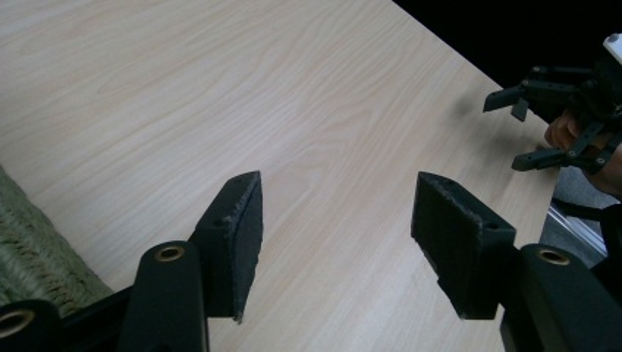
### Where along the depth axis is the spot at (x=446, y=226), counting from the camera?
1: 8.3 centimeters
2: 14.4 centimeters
1

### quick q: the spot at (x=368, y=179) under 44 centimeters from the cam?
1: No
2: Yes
2

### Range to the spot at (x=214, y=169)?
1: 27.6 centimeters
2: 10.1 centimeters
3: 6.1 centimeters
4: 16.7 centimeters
1

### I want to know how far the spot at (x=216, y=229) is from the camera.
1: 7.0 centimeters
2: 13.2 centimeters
1

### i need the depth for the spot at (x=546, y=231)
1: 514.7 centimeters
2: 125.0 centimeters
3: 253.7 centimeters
2

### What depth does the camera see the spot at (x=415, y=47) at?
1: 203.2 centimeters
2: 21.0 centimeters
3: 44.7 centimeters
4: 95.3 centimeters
3

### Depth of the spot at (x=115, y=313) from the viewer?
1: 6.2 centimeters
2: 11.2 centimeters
1

